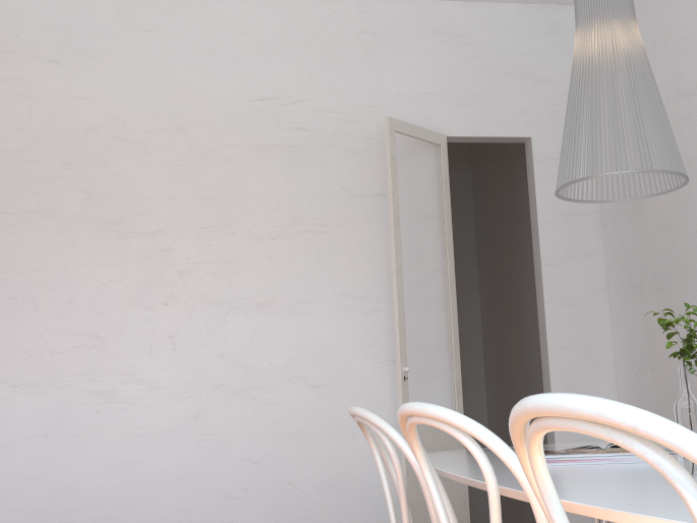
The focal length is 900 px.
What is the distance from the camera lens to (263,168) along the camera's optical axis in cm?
423

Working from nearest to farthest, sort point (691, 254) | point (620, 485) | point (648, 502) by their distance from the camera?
point (648, 502) < point (620, 485) < point (691, 254)

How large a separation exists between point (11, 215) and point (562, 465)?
2.95 meters

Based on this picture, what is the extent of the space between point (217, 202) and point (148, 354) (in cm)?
75

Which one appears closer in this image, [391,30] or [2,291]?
[2,291]

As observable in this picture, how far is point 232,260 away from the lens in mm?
4143

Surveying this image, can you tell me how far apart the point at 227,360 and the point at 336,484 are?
2.42 ft

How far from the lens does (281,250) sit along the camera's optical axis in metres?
4.18

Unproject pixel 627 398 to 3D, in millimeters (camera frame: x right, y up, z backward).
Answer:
(1308, -642, -4184)

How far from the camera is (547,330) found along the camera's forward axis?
169 inches

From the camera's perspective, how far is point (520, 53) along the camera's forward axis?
4514mm

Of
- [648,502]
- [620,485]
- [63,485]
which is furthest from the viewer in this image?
[63,485]

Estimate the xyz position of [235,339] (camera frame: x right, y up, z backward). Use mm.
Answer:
(-506, -350, -4087)

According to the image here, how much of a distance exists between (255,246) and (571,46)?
1915 millimetres

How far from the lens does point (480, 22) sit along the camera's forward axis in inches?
178

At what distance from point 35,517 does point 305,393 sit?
1.24 m

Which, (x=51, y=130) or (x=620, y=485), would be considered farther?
(x=51, y=130)

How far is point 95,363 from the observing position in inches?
157

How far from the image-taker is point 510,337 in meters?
5.88

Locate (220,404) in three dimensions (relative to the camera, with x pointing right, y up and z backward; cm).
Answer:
(-57, -63, -403)

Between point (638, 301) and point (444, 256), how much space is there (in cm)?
91

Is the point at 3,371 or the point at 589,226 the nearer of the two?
the point at 3,371

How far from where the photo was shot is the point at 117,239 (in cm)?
409
